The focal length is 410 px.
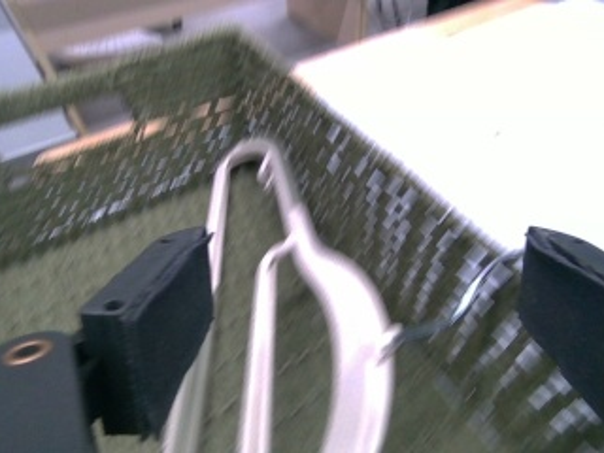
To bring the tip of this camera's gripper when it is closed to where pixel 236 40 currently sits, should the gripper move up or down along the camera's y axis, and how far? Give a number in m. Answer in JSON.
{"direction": "up", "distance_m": 0.139}

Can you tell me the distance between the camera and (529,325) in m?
0.09

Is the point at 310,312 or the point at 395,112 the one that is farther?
the point at 395,112

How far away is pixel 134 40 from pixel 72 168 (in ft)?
5.47

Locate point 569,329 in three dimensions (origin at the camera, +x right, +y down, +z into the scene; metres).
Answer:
(0.053, 0.020, 0.077)

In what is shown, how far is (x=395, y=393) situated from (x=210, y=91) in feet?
0.81

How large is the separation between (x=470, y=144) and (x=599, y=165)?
0.11 m

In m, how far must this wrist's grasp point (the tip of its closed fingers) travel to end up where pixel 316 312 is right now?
0.16

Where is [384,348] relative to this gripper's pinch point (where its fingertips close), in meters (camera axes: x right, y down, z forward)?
(0.017, 0.040, 0.047)

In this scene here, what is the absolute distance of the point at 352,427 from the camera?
0.14 meters

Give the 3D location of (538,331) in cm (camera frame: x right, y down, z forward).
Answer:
(5.3, 2.3, 8.8)

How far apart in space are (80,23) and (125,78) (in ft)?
3.88

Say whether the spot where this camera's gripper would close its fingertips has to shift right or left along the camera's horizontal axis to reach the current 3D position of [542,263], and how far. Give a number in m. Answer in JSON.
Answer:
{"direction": "right", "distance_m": 0.035}

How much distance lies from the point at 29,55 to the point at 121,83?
115.4 cm

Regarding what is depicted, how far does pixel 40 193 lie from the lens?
29.4cm

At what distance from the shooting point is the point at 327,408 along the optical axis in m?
0.23

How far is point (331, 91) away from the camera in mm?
456

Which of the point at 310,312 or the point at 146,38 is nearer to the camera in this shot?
the point at 310,312

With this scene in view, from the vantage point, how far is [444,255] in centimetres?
18.5

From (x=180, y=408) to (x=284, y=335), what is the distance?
0.07m

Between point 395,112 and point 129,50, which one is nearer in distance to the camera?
point 395,112

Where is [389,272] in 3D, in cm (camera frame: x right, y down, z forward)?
(5.2, 2.7, 23.8)

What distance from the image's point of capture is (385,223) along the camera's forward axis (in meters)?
0.22

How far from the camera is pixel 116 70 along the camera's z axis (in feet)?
0.88

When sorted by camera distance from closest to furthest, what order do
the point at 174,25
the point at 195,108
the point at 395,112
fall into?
the point at 195,108 < the point at 395,112 < the point at 174,25

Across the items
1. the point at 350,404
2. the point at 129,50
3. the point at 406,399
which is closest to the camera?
the point at 350,404

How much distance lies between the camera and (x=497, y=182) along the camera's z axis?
346mm
